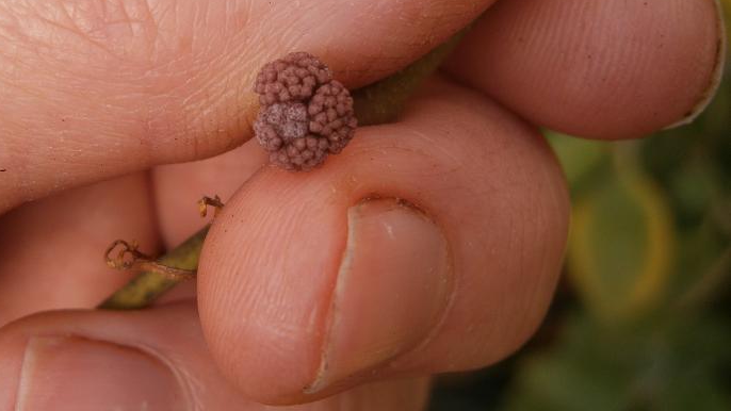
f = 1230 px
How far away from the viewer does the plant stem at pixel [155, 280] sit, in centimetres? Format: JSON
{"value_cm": 8.9}

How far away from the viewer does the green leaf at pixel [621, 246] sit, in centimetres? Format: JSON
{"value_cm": 12.4}

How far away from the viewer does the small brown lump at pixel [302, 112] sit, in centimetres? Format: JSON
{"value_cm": 7.4}

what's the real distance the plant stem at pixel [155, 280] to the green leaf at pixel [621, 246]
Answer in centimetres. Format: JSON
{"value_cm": 5.6}

